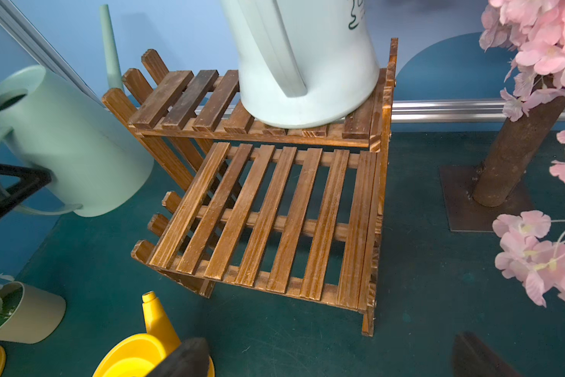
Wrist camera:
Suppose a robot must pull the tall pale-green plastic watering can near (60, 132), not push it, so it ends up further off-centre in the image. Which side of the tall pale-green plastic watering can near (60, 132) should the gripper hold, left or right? left
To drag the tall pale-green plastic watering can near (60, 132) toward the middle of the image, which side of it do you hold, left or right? right
